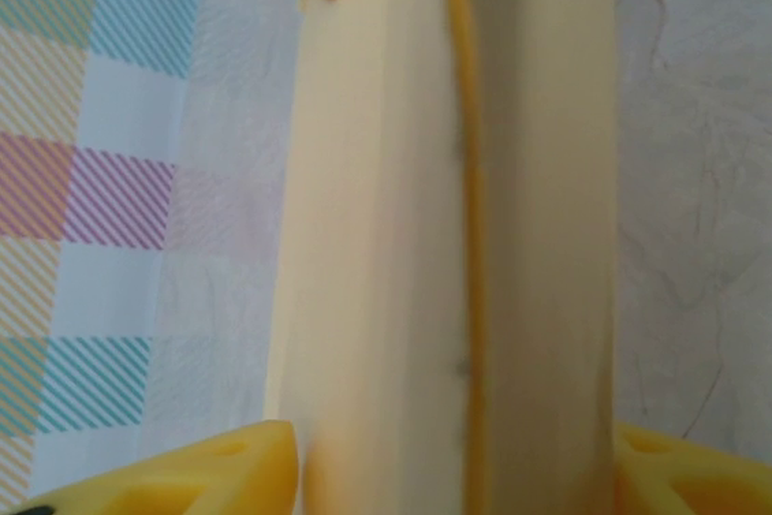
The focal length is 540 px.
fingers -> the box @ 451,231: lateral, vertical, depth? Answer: To get to the box @ 451,231: 0.002 m right, 0.043 m up and 0.004 m back.
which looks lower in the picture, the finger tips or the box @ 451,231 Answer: The finger tips are lower in the picture.
